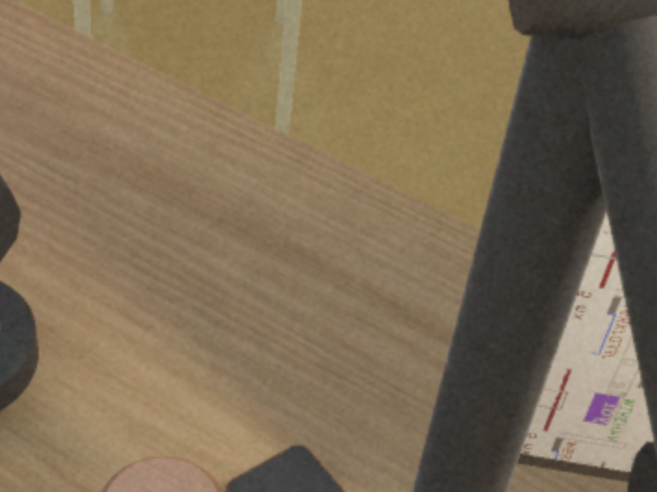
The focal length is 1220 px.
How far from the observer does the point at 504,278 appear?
17.58 inches

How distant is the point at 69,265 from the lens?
3.158 feet

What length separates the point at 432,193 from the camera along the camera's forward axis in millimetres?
2366

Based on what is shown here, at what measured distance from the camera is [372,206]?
1044 mm

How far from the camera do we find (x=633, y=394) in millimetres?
647

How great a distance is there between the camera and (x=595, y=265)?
584 millimetres

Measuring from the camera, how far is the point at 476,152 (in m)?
2.463

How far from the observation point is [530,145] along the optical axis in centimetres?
40.7
